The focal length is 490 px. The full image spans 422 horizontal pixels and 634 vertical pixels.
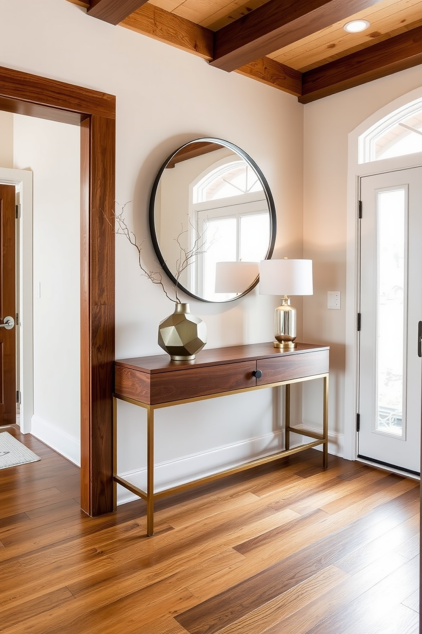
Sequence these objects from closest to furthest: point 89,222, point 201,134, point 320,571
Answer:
point 320,571 < point 89,222 < point 201,134

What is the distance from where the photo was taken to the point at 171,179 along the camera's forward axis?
9.39 ft

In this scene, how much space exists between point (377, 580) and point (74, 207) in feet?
8.91

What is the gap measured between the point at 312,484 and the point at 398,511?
21.2 inches

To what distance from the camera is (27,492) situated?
114 inches

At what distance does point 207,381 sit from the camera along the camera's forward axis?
2578mm

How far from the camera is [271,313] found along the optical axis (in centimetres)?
355

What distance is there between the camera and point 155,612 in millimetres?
1830

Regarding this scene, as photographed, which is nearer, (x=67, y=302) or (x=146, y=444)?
(x=146, y=444)

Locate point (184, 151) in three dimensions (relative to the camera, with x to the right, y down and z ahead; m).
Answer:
(-0.16, -0.99, 2.92)

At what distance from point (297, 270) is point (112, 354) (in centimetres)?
127

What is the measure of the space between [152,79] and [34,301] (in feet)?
6.89

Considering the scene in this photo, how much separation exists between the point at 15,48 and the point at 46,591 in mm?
2378

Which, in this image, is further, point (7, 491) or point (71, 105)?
point (7, 491)

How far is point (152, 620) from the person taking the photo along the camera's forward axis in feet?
5.87

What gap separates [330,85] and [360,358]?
192 centimetres

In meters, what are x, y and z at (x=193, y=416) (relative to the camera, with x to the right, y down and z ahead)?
(-0.11, 0.62, 3.06)

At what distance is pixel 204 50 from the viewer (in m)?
3.00

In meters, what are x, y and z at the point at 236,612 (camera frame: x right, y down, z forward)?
(0.10, 1.10, 1.84)

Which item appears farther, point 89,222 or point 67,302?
point 67,302

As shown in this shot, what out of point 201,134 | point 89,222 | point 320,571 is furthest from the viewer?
point 201,134

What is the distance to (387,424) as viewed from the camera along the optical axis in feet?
10.7

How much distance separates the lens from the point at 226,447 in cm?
324
